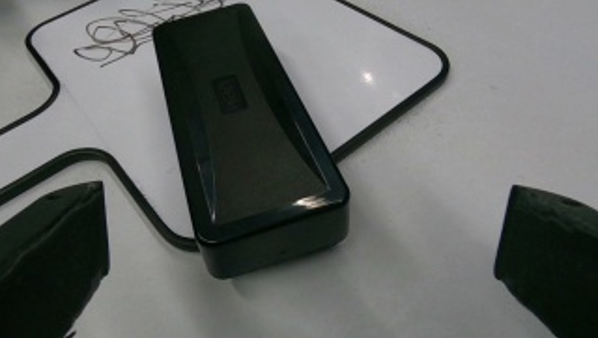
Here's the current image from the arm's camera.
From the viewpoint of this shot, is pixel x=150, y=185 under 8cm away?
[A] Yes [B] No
B
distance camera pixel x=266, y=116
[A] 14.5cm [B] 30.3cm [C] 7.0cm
A
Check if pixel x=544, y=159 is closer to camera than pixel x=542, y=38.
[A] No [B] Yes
B
